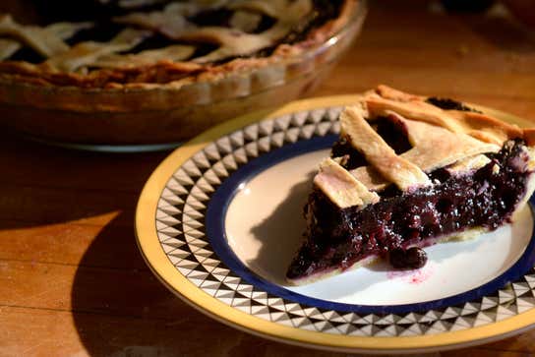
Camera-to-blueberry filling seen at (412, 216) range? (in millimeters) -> It's 491 millimetres away.
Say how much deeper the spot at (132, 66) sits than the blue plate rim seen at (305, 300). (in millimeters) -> Approximately 87 millimetres.
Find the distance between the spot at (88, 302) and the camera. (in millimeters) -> Its depth is about 476 millimetres.
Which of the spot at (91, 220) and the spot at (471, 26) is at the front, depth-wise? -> The spot at (91, 220) is the nearer one.
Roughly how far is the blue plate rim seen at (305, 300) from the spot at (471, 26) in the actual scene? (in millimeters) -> The distance is about 324 millimetres.
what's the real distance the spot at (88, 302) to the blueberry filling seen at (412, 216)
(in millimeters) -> Somewhere around 140 millimetres.
